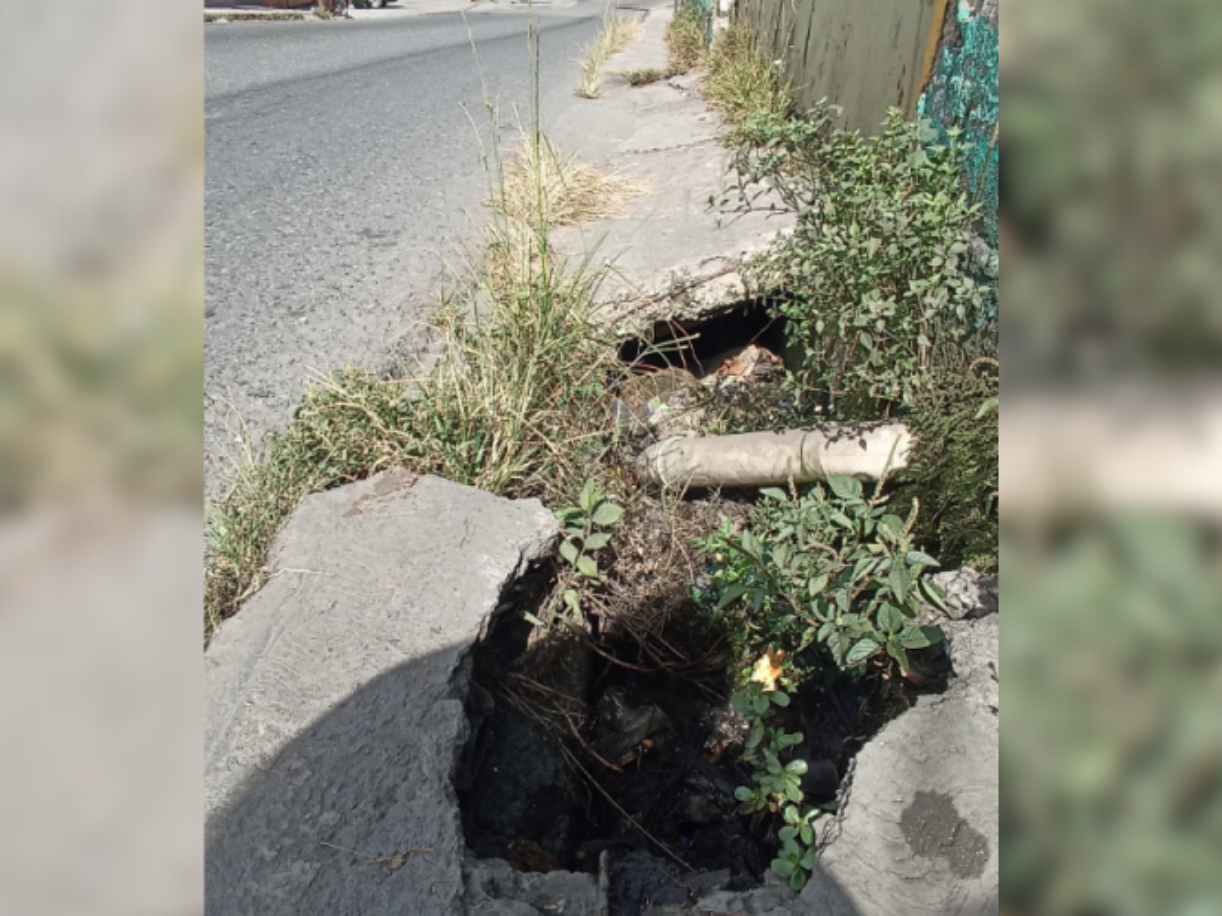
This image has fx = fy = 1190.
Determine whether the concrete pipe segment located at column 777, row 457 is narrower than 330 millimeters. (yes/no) yes
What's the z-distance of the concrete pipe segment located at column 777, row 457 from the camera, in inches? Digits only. 126
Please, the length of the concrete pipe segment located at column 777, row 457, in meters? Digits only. 0.75
